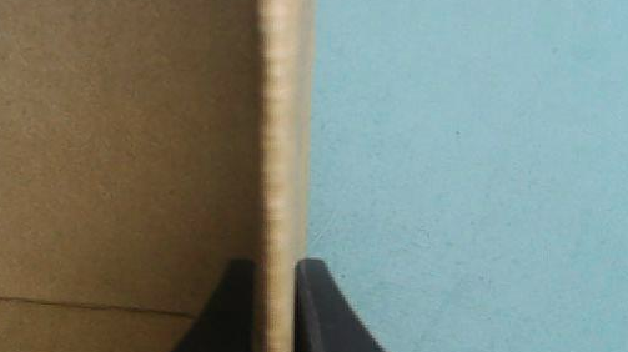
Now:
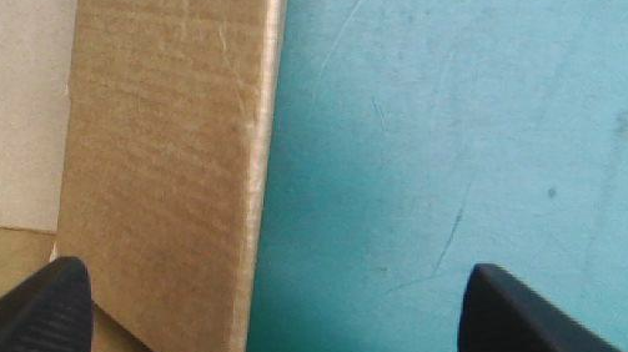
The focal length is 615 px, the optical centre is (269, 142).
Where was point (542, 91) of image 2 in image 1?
[413, 347]
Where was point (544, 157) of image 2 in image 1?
out of view
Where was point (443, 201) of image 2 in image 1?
out of view
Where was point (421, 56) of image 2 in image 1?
hidden
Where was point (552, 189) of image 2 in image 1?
out of view
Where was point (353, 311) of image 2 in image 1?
out of view
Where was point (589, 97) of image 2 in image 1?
out of view
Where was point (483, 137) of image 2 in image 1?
out of view
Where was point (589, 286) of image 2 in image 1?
out of view
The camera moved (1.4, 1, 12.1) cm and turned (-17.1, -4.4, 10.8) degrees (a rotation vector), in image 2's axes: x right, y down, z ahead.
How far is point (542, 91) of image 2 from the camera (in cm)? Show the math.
Same point in image 1: (413, 347)
Lens distortion: small
Without the rotation = (413, 347) rotated by (17.1, 4.4, -10.8) degrees = (474, 126)
Parallax in x = 474 - 542 = -68 px
Pixels from centre = 474 - 269 = 205 px
Depth = (focal length · move right - pixels from centre · move ahead) / parallax = (615 · 1.4 - 205 · 12.1) / (-68) = (861 - 2480.5) / (-68) = -1619.5 / (-68) = 23.8 cm
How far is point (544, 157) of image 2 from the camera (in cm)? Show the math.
Same point in image 1: out of view, so can't triangulate
Depth by eye ≈ 24.2 cm
